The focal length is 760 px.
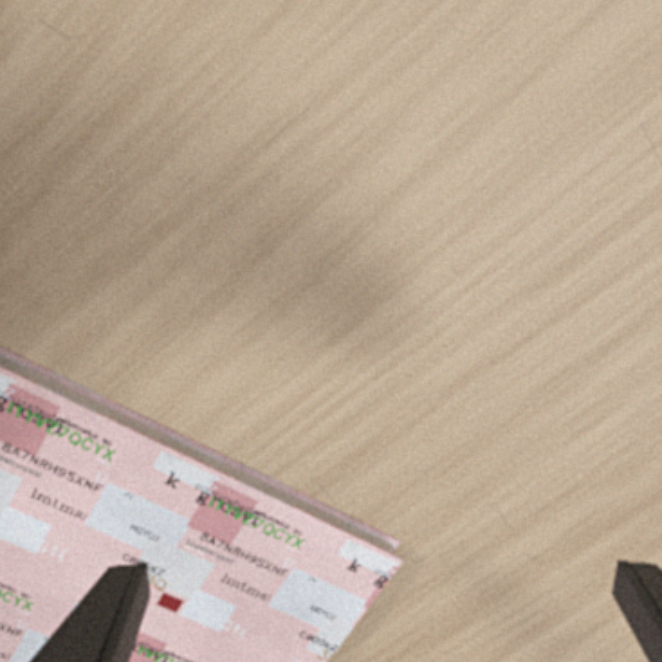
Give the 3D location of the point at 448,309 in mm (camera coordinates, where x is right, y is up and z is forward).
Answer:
(31, 6, 202)

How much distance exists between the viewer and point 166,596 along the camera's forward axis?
21.9 cm

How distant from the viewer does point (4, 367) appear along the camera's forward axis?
198 millimetres

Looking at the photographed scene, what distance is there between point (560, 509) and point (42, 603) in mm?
157

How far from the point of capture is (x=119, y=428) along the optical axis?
7.88 inches

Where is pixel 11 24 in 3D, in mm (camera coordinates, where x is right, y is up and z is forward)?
(-72, 69, 177)

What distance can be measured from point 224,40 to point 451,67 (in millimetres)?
53

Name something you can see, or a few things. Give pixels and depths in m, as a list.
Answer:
- book (9, 545): 0.212 m

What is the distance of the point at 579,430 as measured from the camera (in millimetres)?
215

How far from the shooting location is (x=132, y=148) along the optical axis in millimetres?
186

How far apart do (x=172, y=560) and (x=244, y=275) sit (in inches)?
3.37

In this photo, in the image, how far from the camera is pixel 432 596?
0.234m

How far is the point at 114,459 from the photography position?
0.203 metres

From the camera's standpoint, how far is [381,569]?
0.713 feet
